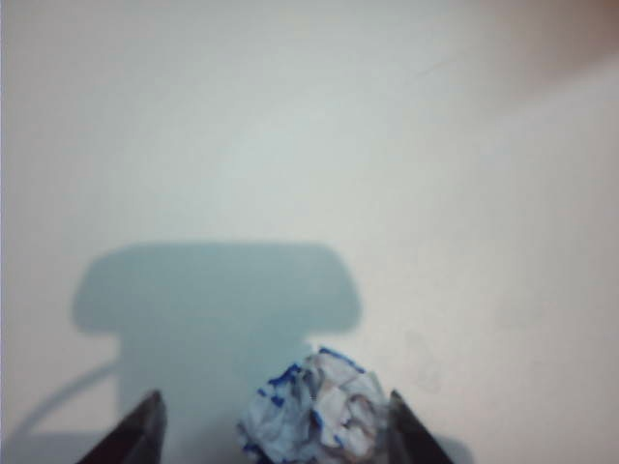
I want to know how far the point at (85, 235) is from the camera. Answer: about 141 millimeters
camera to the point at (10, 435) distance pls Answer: about 130 millimeters
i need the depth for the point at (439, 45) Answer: about 147 millimeters
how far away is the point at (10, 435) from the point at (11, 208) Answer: about 71 millimeters
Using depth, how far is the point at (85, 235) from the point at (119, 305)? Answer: about 26 millimeters
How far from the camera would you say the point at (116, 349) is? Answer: about 133 millimeters
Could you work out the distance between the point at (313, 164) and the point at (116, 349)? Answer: about 83 millimeters
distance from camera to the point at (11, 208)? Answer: about 145 millimeters
